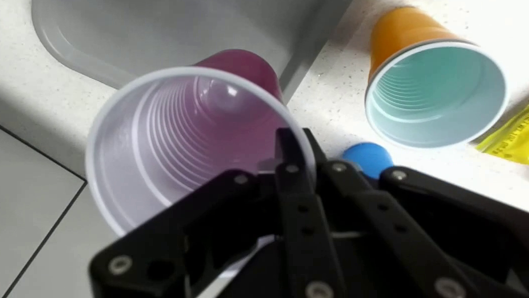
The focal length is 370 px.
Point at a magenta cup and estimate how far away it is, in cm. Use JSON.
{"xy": [200, 137], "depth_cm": 23.1}
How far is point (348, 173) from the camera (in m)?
0.124
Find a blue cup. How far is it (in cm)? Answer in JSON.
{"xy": [367, 159], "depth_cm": 41.4}
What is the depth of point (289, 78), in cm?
40.4
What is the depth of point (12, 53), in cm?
47.3
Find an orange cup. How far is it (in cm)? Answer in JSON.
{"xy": [405, 30], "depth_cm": 28.8}
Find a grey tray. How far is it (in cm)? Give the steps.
Location: (185, 3)
Edge pixels: (32, 20), (338, 20)
Size in the image = 338 - 32 = 306 px
Real size ≈ 34.7 cm
Depth = focal length · real size / size in the image = 370 · 34.7 / 306 = 42.0 cm
